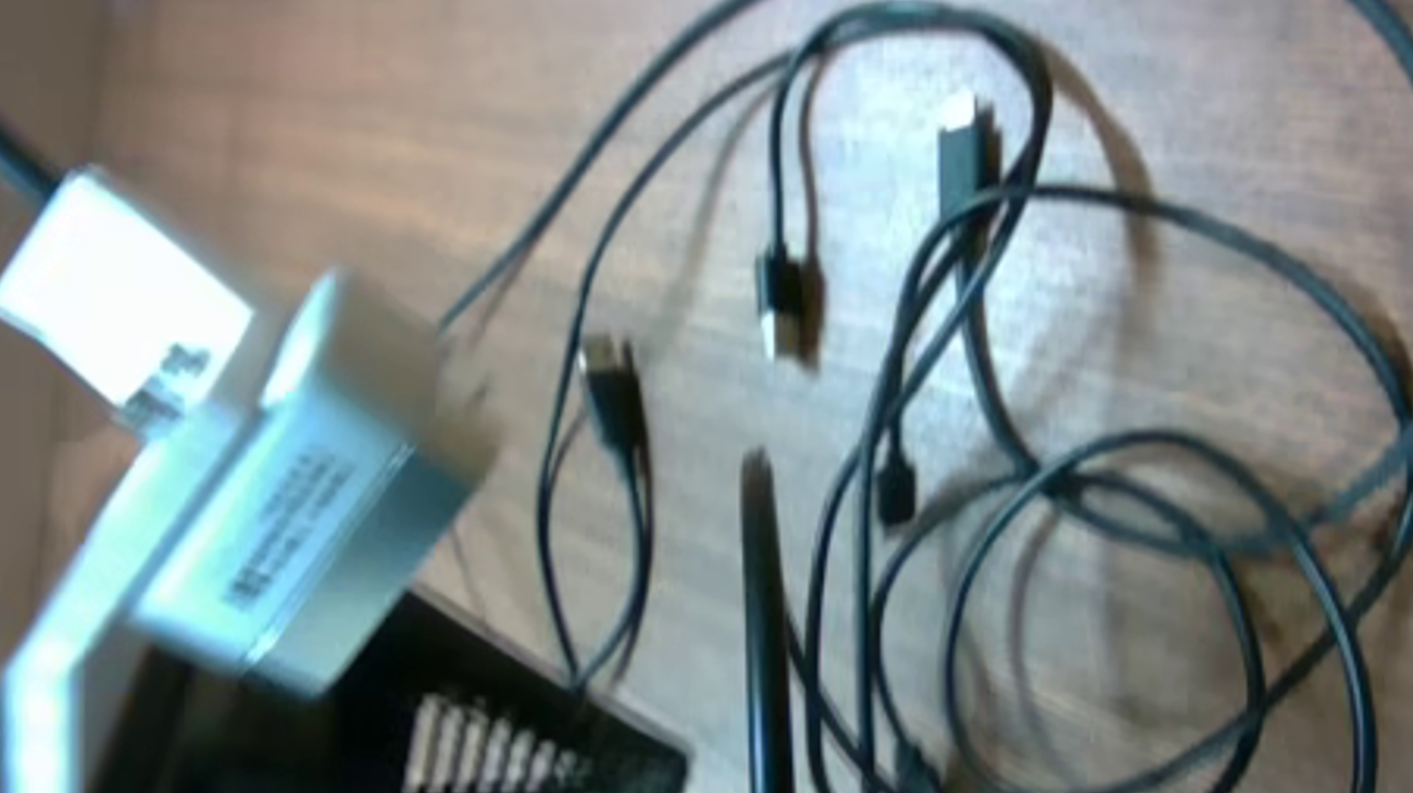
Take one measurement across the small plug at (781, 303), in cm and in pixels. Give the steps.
Physical size ≈ 2.9 cm
Endpoints: (781, 252), (781, 355)
Size in pixels = 355 - 252 = 103 px
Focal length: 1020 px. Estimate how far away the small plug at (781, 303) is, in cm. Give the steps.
Depth = focal length · physical size / size in pixels = 1020 · 2.9 / 103 = 28.7 cm
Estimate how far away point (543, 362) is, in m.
0.368
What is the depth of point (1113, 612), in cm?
23.1
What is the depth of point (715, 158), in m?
0.314
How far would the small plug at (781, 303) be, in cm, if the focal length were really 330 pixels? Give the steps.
Depth = focal length · physical size / size in pixels = 330 · 2.9 / 103 = 9.3 cm
